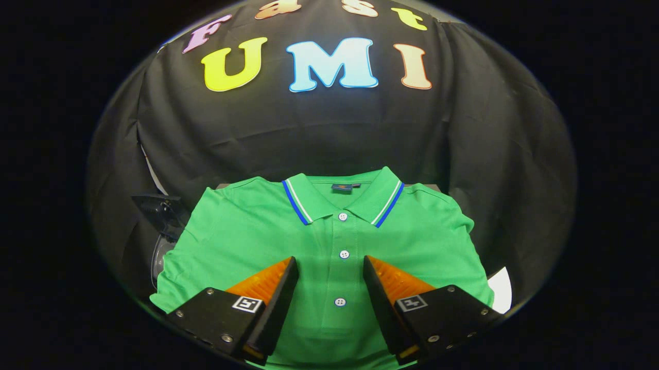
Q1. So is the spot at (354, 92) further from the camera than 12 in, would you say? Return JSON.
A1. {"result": true}

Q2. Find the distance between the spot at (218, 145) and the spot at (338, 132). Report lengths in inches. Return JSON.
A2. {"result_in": 22.1}

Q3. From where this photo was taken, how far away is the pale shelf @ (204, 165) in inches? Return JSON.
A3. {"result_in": null}

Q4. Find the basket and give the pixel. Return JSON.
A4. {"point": null}

